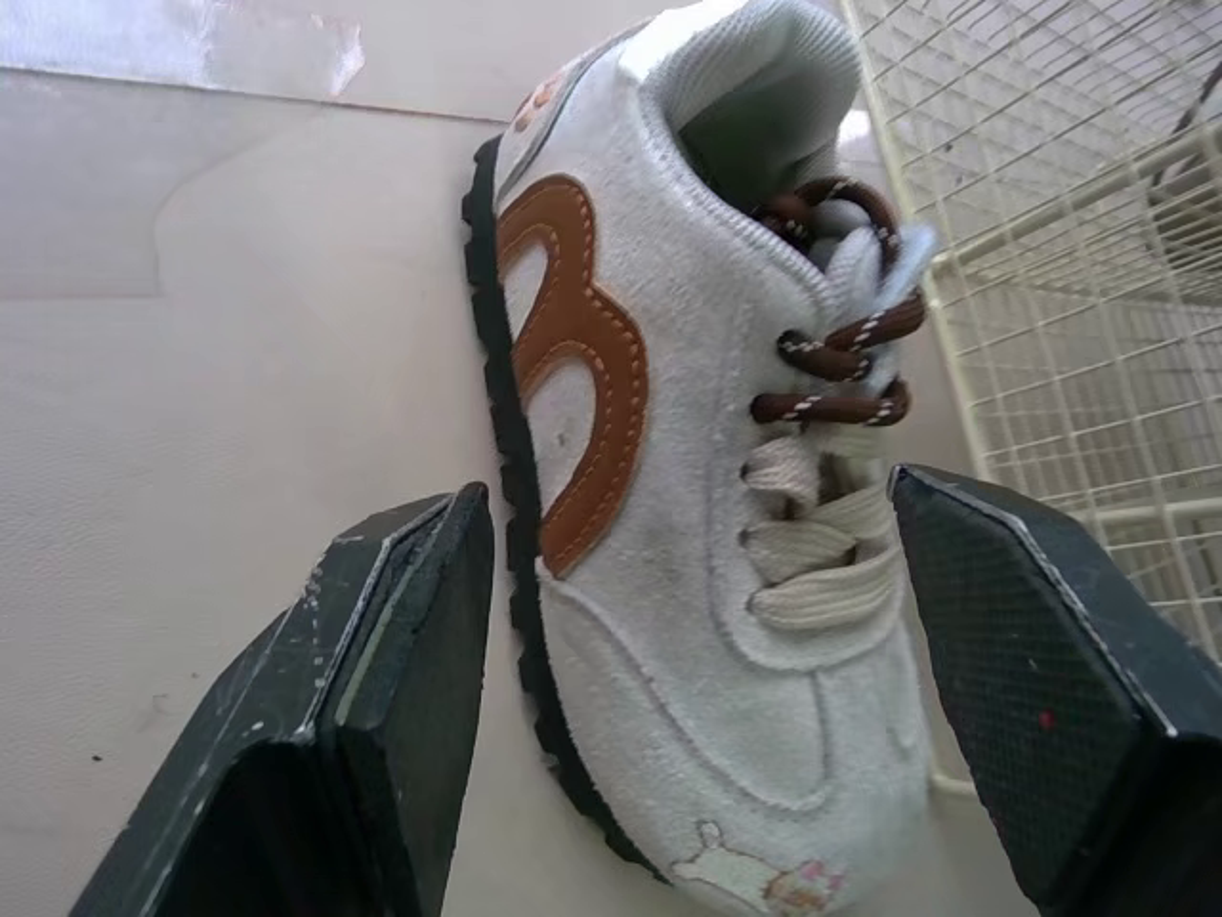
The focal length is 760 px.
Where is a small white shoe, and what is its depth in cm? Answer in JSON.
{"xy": [686, 478], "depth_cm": 13.5}
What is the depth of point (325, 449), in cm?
15.7
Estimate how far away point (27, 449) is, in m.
0.130
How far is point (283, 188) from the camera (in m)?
0.172
